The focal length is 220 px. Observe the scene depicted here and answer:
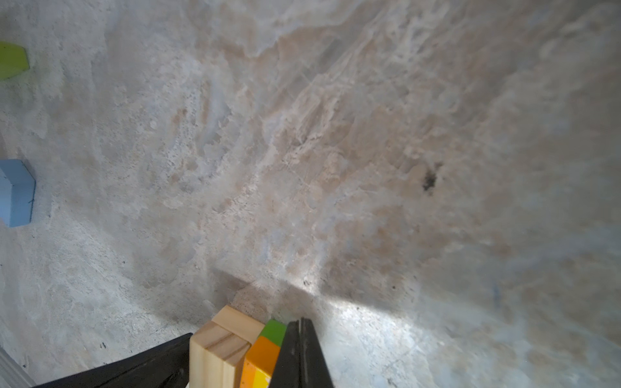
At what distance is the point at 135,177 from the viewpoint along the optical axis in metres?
0.147

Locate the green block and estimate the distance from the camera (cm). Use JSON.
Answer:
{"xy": [273, 330], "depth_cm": 11.7}

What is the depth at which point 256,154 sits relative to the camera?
0.352 feet

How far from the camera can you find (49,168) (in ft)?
0.621

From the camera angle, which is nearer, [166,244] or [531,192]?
[531,192]

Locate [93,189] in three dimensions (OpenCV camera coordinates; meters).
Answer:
(-0.161, -0.015, 0.170)

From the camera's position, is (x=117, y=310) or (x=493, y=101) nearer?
(x=493, y=101)

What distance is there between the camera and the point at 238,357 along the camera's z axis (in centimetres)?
10.8

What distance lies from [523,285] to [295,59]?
11.7 cm

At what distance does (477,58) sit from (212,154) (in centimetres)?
11.6

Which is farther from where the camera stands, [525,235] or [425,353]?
[425,353]

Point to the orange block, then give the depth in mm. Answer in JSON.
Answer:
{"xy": [262, 356], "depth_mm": 101}

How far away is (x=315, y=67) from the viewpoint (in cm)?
8.8

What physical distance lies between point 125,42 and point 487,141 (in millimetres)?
183

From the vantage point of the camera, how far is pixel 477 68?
0.069m

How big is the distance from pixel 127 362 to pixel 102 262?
11.6 cm

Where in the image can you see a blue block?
(15, 191)

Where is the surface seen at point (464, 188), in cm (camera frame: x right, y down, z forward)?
(5.9, -0.7, 7.7)

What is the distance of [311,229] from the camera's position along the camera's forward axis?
0.104 meters

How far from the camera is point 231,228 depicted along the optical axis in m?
0.124
